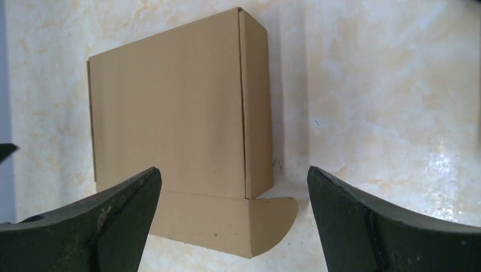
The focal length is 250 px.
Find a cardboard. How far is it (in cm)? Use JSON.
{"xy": [179, 83], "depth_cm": 26.7}
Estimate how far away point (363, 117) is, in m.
0.24
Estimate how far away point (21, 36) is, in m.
0.59
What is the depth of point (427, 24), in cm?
20.9
